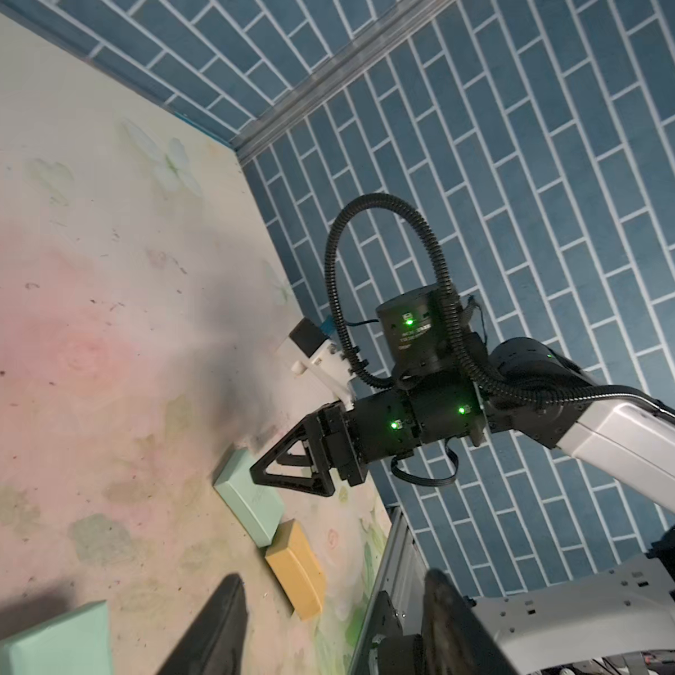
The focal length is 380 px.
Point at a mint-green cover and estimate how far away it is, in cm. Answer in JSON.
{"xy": [66, 645], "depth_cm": 19.4}
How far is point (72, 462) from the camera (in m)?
0.252
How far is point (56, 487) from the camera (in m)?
0.239
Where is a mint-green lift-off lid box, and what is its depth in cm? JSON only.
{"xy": [253, 502], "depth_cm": 36.7}
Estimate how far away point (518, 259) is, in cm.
61.3
